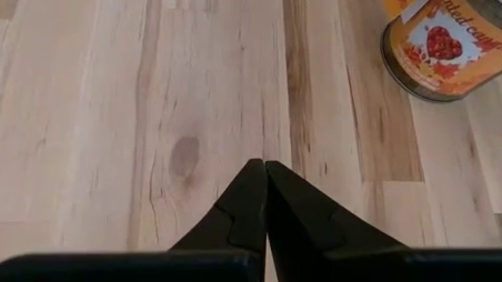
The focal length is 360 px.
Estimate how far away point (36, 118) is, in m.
0.210
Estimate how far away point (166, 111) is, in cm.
22.3
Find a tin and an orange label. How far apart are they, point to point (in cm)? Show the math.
Tin: at (491, 18), depth ~ 18.3 cm
Orange label: at (452, 49), depth ~ 20.8 cm
Gap across the image ~ 1.3 cm
Depth gap = 20.8 - 18.3 = 2.5 cm
Straight-line distance = sqrt(gap across the image**2 + depth gap**2) = sqrt(1.3**2 + 2.5**2) = 2.8 cm
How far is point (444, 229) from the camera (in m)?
0.218
